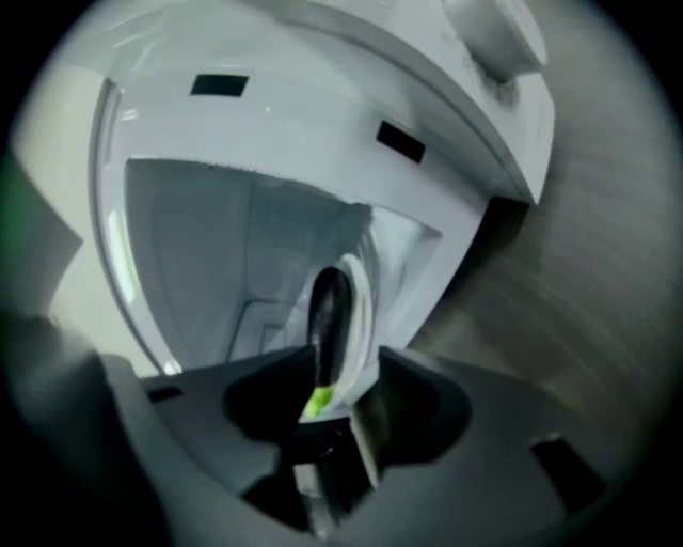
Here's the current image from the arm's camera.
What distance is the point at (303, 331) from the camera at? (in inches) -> Approx. 13.7 inches
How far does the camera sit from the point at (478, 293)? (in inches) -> Approx. 4.0 inches
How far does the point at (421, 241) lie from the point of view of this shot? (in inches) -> Approx. 4.1 inches
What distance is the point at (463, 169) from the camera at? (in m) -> Approx. 0.063 metres
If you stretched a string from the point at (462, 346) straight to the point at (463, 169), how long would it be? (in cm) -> Approx. 12.3 centimetres
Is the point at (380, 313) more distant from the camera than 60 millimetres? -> Yes
